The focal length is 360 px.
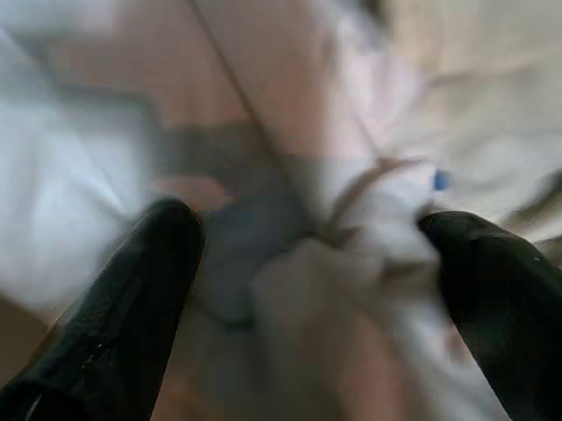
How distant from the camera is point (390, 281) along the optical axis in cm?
8.4

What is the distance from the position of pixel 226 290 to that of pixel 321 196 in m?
0.04

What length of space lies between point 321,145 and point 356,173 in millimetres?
12

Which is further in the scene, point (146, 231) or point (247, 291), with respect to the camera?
point (247, 291)

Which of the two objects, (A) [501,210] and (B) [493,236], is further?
(A) [501,210]

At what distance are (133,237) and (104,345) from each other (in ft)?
0.06

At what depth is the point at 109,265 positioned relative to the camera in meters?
0.07

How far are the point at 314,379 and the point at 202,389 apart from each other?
0.02 meters

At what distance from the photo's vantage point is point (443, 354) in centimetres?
8.1

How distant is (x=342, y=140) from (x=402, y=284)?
1.54 inches

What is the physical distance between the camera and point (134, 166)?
95mm

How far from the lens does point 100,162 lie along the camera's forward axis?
0.306 ft

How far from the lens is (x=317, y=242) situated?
0.296 feet

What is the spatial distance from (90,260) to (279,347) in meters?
0.06

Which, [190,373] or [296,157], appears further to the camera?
[296,157]

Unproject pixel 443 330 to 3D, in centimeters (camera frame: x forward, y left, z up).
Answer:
(8.3, -3.8, -2.9)

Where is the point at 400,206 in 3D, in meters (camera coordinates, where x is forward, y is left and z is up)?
(0.091, -0.031, 0.000)

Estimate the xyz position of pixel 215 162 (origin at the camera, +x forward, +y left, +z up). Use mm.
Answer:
(95, 18, 12)

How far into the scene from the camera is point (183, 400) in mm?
59

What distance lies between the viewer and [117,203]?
95mm

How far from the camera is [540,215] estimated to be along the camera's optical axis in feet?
0.35
